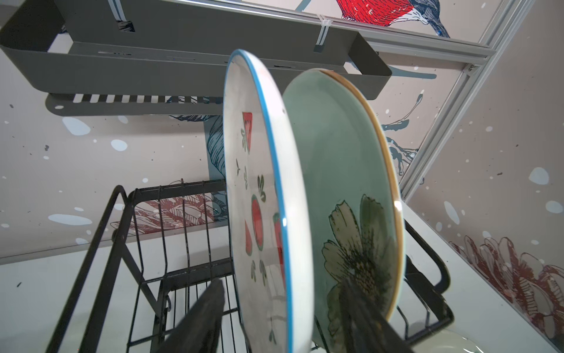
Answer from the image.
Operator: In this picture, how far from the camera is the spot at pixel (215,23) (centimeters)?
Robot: The depth is 27.1 cm.
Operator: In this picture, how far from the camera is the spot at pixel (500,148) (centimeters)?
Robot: The depth is 47.5 cm.
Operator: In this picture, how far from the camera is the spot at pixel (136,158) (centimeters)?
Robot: The depth is 39.4 cm.
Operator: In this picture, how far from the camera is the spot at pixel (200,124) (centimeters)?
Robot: The depth is 40.0 cm.
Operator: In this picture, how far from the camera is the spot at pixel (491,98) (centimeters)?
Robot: The depth is 48.3 cm.
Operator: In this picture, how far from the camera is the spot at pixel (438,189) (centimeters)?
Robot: The depth is 62.0 cm.
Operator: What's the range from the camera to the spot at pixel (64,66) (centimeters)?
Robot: About 16.3 cm from the camera.
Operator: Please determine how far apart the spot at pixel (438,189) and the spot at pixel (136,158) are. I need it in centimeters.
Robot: 81.6 cm
